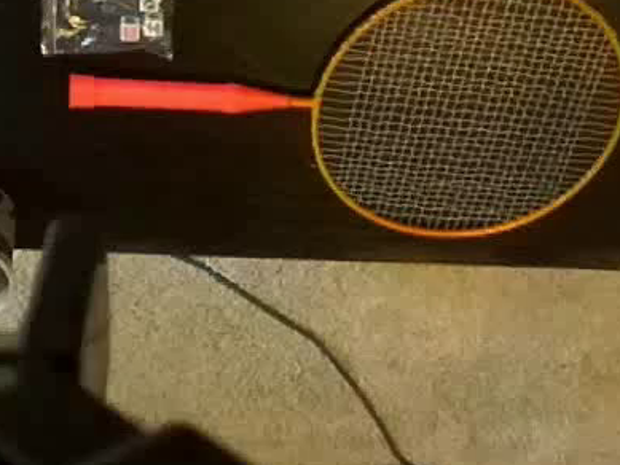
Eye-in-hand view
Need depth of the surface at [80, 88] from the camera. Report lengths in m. 1.049 m
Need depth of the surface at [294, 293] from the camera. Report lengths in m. 1.404 m
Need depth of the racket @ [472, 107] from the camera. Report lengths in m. 1.103 m
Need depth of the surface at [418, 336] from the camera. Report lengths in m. 1.476 m
